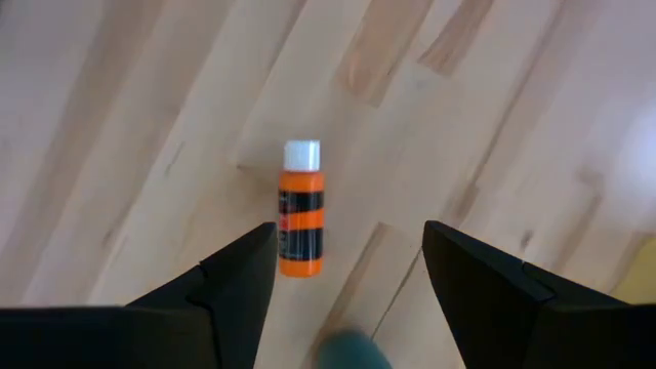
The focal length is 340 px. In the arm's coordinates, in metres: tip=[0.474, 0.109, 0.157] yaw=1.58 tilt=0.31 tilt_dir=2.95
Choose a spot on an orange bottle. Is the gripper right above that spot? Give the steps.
Orange bottle: at (299, 211)
Where the gripper would land: (327, 193)
Gap right in the image ≈ -0.021 m
Gap up in the image ≈ -0.010 m
Image right, in the arm's axes = (cos(yaw), sin(yaw)) = (cos(1.58), sin(1.58)) = (-0.009, 1.000)
Image up, in the arm's axes = (-sin(yaw), cos(yaw)) = (-1.000, -0.009)
Move = gap right × image right + gap up × image up = -0.021 × (-0.009, 1.000) + (-0.010) × (-1.000, -0.009) = (0.010, -0.021) m
New position = tip + move = (0.474, 0.109) + (0.010, -0.021) = (0.484, 0.088) m
Length of the move = √(0.010² + (-0.021)²) = 0.023 m
Lined up (within 0.02 m)? 0.023 ≥ 0.02, so no
